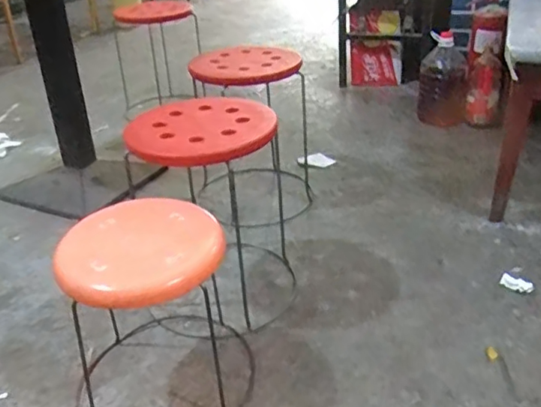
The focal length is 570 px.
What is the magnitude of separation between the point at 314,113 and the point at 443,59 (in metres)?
0.545

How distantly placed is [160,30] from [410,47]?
1.117 metres

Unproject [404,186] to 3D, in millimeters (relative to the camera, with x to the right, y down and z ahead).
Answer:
(416, -53, 1783)

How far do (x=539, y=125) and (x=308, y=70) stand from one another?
3.858ft

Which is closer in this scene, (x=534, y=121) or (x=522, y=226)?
(x=522, y=226)

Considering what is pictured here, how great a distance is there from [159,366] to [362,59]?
1876 millimetres

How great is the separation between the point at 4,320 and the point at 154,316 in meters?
0.347

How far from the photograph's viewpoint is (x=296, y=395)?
107.5 cm

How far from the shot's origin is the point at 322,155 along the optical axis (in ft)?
6.348

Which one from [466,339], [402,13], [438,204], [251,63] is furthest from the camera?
[402,13]

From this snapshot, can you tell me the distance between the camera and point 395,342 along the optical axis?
114.9cm

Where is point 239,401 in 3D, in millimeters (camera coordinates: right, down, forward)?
(-58, 370, 1070)

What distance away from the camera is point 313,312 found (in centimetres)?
126.4

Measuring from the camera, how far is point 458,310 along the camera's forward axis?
1.250 metres

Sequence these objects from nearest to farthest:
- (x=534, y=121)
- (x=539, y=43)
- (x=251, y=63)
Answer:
(x=539, y=43)
(x=251, y=63)
(x=534, y=121)

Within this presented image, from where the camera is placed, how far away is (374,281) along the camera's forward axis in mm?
1350

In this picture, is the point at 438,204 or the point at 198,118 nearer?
the point at 198,118

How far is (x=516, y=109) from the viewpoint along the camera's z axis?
1.480 m

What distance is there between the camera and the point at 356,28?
101.26 inches

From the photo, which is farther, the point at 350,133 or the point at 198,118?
the point at 350,133

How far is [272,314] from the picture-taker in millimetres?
1259

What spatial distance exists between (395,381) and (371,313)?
0.215 m

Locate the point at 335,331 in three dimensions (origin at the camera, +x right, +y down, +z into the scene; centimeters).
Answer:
(13.7, 26.9, 120.4)
